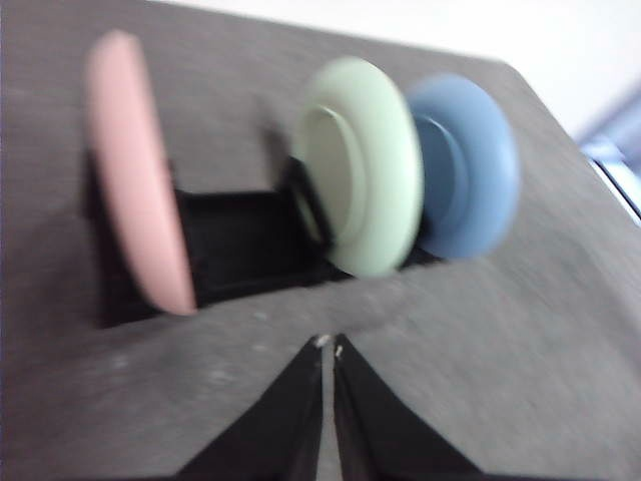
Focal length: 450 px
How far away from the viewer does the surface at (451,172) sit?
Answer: 0.427 metres
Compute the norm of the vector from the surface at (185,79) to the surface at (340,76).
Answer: 0.276 metres
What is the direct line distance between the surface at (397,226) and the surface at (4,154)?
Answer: 0.353 metres
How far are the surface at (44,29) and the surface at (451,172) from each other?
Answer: 0.473 metres
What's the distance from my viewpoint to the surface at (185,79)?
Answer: 0.564 metres
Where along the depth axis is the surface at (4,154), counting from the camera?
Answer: 0.407 metres
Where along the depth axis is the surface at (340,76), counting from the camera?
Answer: 0.371 metres
